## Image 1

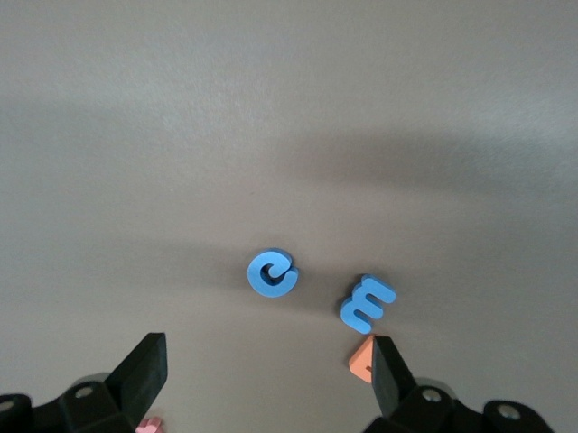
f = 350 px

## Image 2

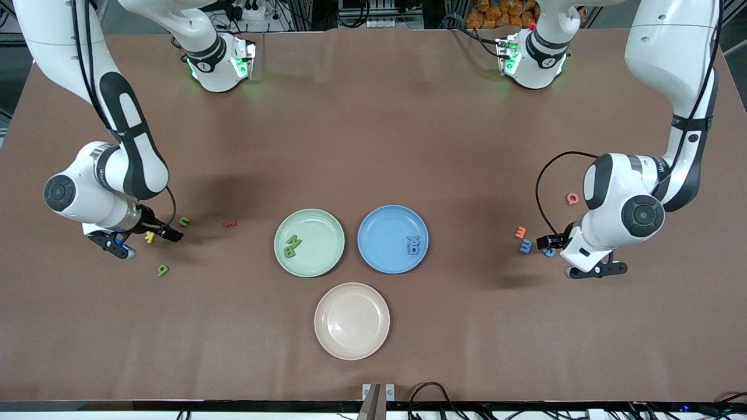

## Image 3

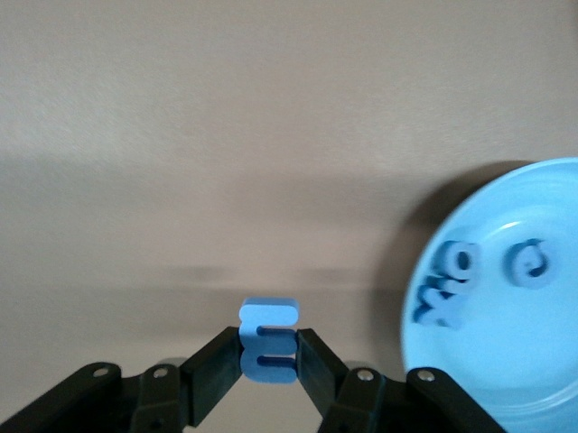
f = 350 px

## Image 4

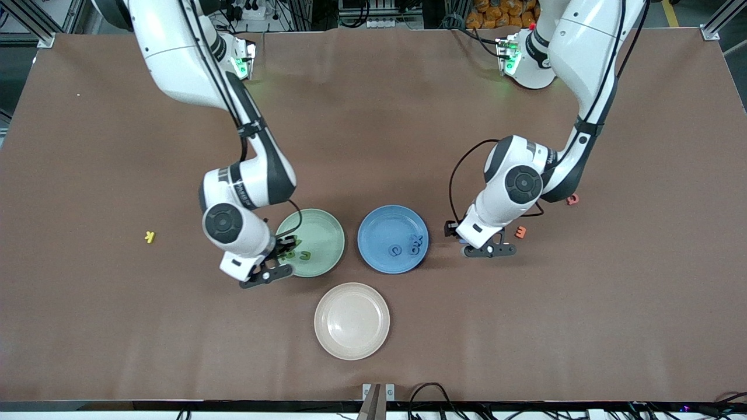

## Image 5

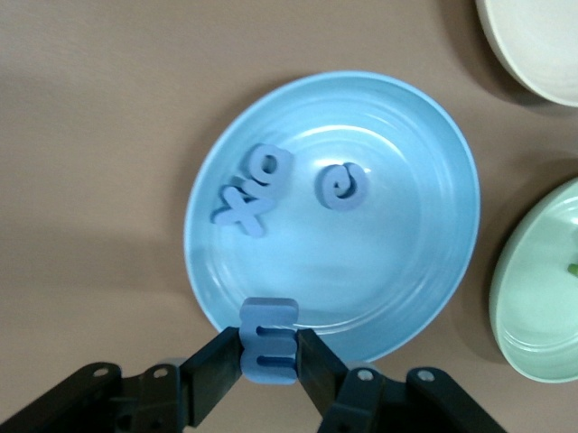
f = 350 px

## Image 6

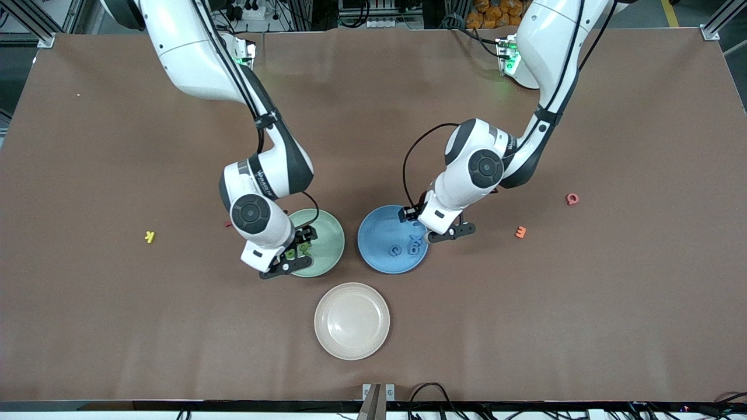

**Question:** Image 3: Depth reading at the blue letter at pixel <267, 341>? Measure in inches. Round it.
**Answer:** about 6 inches

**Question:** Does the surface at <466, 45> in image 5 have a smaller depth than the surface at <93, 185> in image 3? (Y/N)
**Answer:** N

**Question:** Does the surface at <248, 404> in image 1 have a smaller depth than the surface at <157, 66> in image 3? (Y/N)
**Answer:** N

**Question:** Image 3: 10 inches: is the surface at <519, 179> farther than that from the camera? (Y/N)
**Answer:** N

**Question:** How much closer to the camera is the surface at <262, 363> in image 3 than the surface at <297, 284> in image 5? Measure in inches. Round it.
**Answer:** 4 inches

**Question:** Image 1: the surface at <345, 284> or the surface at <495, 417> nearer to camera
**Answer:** the surface at <495, 417>

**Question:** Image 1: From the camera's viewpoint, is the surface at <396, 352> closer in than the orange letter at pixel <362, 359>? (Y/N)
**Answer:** Y

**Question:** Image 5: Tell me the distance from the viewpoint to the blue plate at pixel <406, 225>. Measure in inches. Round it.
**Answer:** about 10 inches

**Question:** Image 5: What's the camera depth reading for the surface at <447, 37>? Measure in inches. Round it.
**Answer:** about 9 inches

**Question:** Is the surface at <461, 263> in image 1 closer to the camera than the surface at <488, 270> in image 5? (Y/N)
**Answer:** Y

